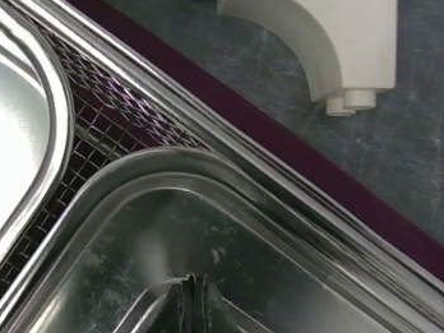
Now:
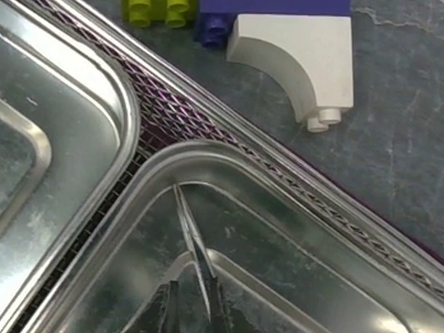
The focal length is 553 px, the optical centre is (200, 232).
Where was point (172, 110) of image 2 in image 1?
[125, 105]
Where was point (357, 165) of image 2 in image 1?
[392, 160]
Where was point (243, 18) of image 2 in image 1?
out of view
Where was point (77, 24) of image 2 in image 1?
out of view
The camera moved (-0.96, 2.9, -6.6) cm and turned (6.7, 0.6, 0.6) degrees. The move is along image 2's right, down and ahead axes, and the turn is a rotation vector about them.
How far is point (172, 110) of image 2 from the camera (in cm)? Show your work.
Same point in image 1: (125, 105)
Lens distortion: small
Corrected for the turn = (125, 105) rotated by (-6.7, -0.6, -0.6) degrees = (120, 172)
Parallax in y = 172 − 110 = 62 px
Pixels from centre = 172 − 232 = -60 px
Depth = (focal length × move down − pixels from centre × move ahead) / parallax = (553 × 2.9 − (-60) × (-6.6)) / 62 = (1603.7 − 396) / 62 = 1207.7 / 62 = 19.5 cm
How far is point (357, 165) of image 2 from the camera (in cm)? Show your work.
Same point in image 1: (392, 160)
Lens distortion: small
Corrected for the turn = (392, 160) rotated by (-6.7, -0.6, -0.6) degrees = (384, 223)
Parallax in y = 223 − 165 = 58 px
Pixels from centre = 223 − 232 = -9 px
Depth = (focal length × move down − pixels from centre × move ahead) / parallax = (553 × 2.9 − (-9) × (-6.6)) / 58 = (1603.7 − 59.4) / 58 = 1544.3 / 58 = 26.6 cm
